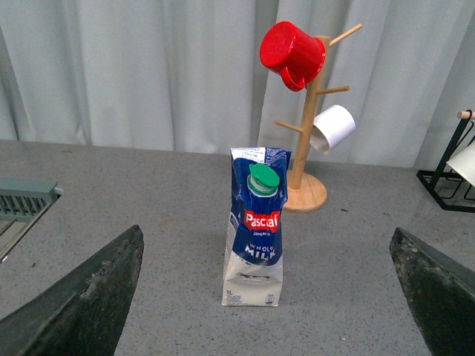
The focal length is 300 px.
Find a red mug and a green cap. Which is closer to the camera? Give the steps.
Red mug: pixel (292, 53), depth ~ 39.1 cm
Green cap: pixel (264, 181), depth ~ 28.7 cm
Compare the depths: 28.7 < 39.1
Closer to the camera: green cap
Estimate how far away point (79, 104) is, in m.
0.685
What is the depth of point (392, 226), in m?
0.538
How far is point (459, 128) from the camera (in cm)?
54.9
